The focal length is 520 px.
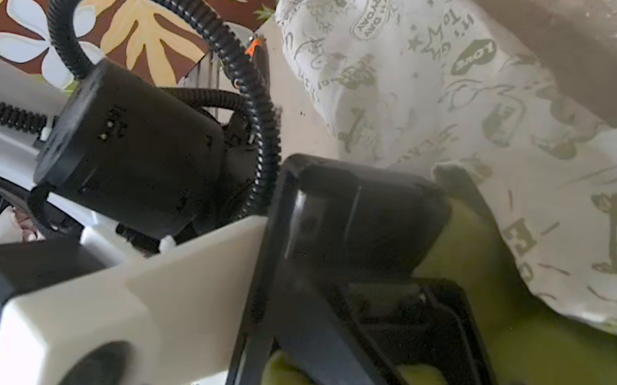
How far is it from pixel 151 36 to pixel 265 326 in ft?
2.136

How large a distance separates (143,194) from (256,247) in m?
0.065

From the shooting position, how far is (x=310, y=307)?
155mm

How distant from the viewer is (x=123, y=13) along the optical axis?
2.298ft

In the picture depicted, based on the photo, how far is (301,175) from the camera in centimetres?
17.0

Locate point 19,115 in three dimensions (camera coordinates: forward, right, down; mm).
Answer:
(250, -139, -36)

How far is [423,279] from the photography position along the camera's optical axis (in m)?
0.182

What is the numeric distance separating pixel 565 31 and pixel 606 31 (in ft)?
0.086

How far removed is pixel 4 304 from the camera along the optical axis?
0.122 m

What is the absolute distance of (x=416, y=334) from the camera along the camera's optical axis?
0.166 metres

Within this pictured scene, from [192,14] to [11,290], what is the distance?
0.352 ft

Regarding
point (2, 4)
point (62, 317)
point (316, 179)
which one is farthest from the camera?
point (2, 4)

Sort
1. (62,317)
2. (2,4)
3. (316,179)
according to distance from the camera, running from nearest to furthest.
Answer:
(62,317) → (316,179) → (2,4)

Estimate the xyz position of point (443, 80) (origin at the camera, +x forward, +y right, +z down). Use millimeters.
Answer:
(332, 90, -70)

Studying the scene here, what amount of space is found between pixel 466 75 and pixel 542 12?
3.71 inches

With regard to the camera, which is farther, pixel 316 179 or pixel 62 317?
pixel 316 179

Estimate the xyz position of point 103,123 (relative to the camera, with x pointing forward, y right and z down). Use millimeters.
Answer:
(202, -79, -26)

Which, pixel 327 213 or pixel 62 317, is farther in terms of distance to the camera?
pixel 327 213

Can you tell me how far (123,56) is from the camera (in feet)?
2.467

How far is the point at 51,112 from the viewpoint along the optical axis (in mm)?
260

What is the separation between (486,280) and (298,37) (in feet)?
1.122

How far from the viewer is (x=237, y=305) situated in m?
0.179

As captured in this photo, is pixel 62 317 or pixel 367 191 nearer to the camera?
pixel 62 317
